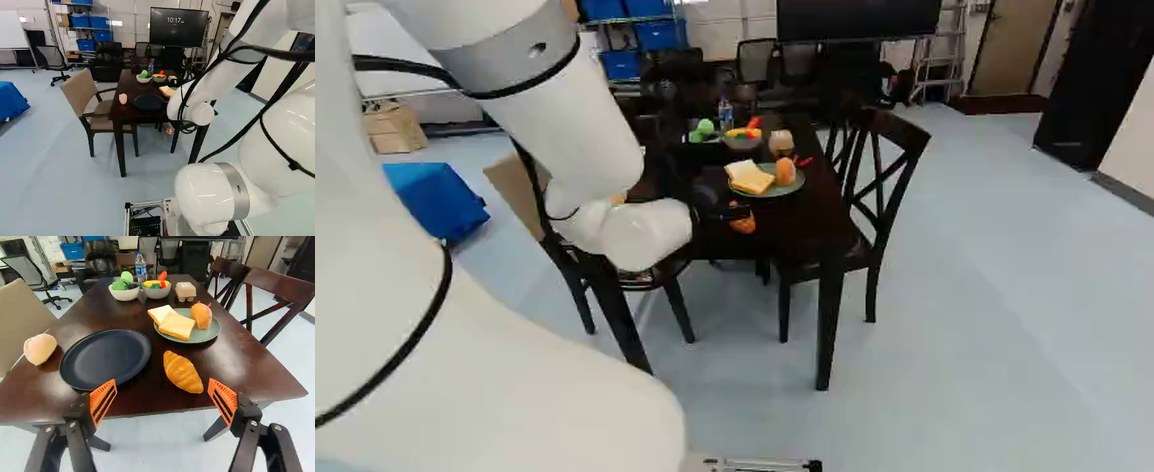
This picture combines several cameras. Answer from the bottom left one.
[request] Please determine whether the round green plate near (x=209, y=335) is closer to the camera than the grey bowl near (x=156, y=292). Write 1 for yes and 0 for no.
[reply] 1
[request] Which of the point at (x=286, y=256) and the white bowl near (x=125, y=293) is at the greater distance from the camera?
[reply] the point at (x=286, y=256)
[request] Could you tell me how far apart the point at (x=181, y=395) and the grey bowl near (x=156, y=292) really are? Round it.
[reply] 22 inches
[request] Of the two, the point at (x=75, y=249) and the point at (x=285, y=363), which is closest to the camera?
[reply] the point at (x=285, y=363)
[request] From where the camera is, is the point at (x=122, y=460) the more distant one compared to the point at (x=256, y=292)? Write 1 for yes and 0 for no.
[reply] 0
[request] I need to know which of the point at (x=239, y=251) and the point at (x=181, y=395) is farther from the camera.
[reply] the point at (x=239, y=251)
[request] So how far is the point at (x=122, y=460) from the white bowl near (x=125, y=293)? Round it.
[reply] 38 inches
